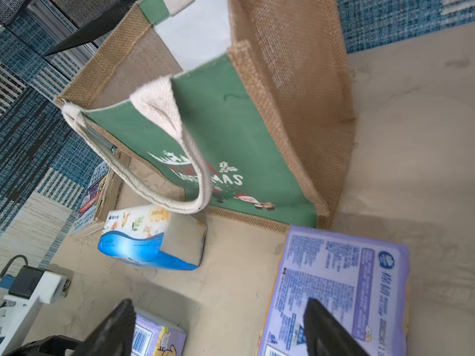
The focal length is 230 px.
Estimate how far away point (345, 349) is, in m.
0.069
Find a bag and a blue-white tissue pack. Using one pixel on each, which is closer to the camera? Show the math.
Bag: at (242, 128), depth ≈ 17.0 cm
Blue-white tissue pack: at (152, 237), depth ≈ 29.0 cm
Depths: 17.0 < 29.0
Closer to the camera: bag
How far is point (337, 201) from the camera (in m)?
0.283
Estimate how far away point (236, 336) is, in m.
0.270
